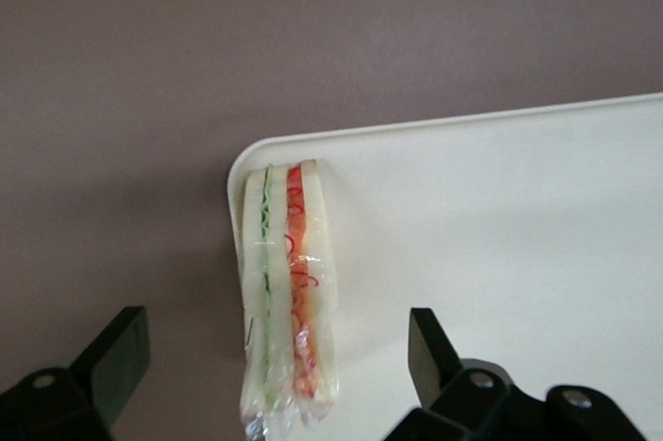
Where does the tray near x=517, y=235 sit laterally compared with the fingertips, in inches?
5.9 in right.
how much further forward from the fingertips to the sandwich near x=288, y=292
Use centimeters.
Approx. 7.1 cm.
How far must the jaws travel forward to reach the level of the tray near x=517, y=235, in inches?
Approx. 5.4 in.
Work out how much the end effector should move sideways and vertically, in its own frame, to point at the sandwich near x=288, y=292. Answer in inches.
0.1 in left, 1.0 in down.
